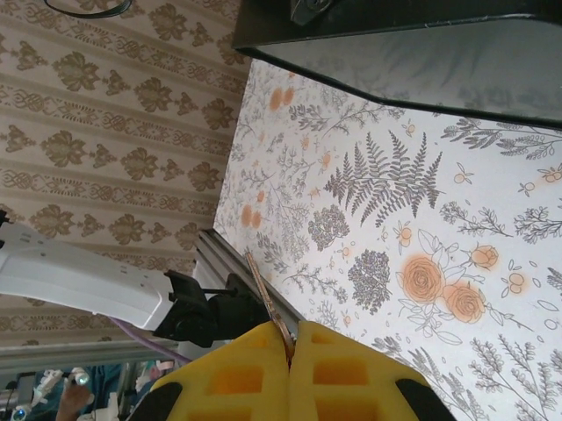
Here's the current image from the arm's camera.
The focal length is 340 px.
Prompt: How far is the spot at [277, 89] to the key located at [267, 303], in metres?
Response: 0.528 metres.

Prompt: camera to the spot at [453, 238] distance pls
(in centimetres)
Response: 27.5 centimetres.

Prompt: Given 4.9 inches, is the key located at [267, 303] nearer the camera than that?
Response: Yes.

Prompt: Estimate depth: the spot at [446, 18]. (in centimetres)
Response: 11.0 centimetres.

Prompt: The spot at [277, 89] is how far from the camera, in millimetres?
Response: 570 millimetres.

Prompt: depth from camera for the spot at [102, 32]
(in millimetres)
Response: 613 millimetres.

